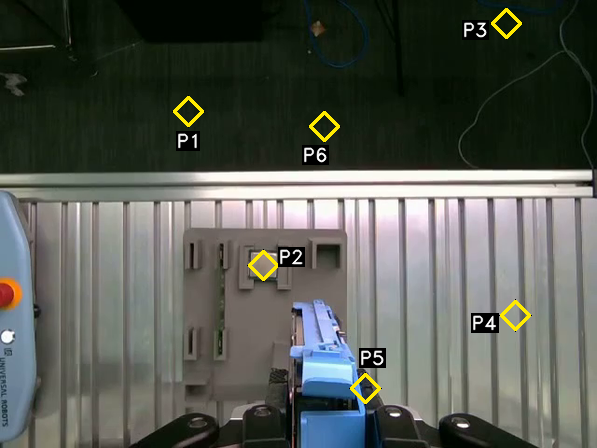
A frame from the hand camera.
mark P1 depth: 4.3 feet
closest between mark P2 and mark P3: mark P2
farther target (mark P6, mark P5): mark P6
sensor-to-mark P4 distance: 1.6 feet
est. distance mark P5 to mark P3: 5.4 feet
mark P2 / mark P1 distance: 3.4 feet
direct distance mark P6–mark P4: 3.2 feet
